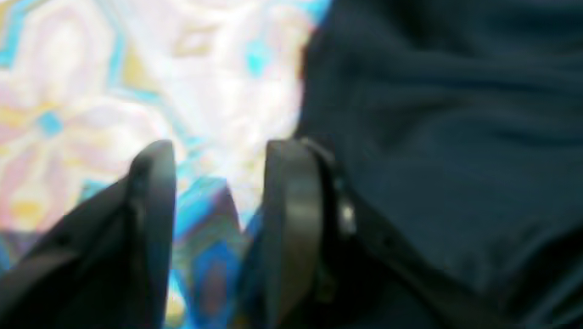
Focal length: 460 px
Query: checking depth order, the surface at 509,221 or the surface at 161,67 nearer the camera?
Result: surface at 161,67
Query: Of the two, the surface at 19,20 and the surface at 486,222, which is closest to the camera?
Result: surface at 19,20
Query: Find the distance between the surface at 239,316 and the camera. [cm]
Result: 15.0
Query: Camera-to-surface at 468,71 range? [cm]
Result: 17.7
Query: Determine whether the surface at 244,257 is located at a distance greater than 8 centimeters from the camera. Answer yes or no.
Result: Yes
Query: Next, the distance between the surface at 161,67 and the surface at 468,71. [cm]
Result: 10.9
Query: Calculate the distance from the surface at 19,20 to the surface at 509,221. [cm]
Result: 18.1
